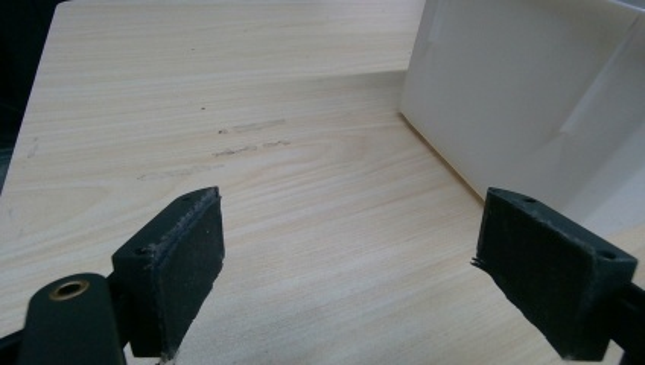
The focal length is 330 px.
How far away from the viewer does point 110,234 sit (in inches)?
6.67

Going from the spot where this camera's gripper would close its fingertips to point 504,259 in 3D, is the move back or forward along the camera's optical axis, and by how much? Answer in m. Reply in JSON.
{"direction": "back", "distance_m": 0.024}

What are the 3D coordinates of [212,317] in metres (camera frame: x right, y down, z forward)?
(-0.049, 0.060, 0.146)

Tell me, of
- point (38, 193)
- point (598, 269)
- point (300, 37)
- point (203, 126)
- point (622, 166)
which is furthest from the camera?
point (300, 37)

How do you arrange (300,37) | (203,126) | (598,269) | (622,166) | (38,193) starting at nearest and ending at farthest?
(598,269)
(622,166)
(38,193)
(203,126)
(300,37)

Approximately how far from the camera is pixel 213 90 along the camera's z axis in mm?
279

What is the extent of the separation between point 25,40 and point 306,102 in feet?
3.536

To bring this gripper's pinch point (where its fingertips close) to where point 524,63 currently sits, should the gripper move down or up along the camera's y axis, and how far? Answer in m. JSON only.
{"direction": "up", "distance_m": 0.070}

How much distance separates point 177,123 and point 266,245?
127 mm

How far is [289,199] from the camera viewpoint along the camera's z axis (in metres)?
0.201

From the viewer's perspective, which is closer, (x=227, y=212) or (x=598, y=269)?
(x=598, y=269)

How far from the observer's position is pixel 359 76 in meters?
0.326

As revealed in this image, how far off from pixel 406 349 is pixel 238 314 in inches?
3.02

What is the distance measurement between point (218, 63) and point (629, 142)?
12.01 inches

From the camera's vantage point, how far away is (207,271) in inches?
3.48

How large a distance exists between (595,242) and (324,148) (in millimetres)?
183

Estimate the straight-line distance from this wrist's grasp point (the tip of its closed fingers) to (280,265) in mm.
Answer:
72

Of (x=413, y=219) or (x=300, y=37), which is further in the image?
(x=300, y=37)

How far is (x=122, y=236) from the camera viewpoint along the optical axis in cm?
17.0

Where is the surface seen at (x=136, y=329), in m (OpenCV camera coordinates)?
(-0.038, 0.030, 0.067)

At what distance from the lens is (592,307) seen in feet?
0.219

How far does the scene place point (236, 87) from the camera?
0.287 metres

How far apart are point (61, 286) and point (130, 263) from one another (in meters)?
0.012

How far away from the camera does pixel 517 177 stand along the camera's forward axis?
0.615ft

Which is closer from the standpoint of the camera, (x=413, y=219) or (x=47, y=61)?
(x=413, y=219)

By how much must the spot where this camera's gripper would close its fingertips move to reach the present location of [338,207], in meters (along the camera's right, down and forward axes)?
(0.000, 0.008, 0.087)

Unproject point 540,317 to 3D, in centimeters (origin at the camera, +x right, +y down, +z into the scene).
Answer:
(5.2, 3.2, 7.8)
